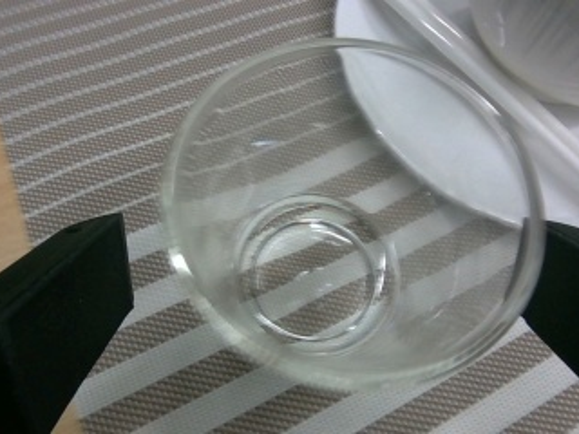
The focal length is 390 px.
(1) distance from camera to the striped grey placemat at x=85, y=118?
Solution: About 17.5 cm.
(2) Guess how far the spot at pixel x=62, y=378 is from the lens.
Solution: About 6.7 cm.
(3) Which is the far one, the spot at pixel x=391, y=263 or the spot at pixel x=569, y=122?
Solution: The spot at pixel x=569, y=122.
